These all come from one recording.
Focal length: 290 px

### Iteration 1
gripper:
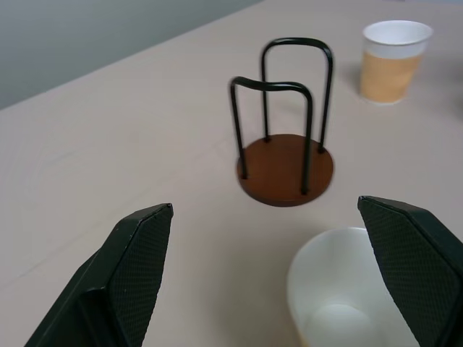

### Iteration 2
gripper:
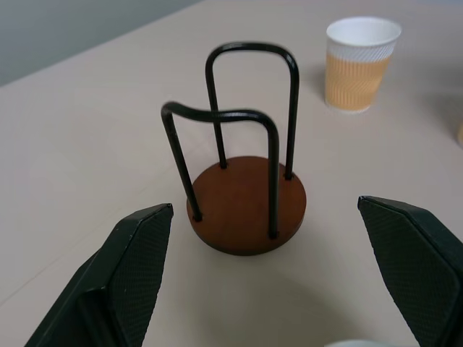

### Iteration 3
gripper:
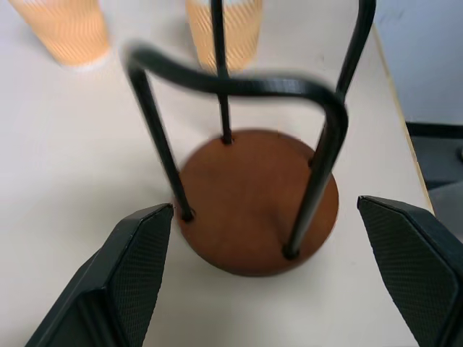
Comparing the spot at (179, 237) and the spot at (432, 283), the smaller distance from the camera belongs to the spot at (432, 283).
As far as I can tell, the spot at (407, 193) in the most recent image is 20cm from the camera.
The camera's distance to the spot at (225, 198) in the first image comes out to 29cm.
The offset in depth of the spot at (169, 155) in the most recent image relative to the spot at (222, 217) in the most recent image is -6cm.
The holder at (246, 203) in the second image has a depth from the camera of 24cm.
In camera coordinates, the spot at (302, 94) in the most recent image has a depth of 7cm.
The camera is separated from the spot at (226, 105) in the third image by 19cm.
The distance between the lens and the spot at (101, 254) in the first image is 7cm.
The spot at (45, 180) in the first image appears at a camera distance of 35cm.
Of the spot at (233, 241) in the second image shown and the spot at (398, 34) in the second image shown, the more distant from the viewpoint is the spot at (398, 34) in the second image shown.
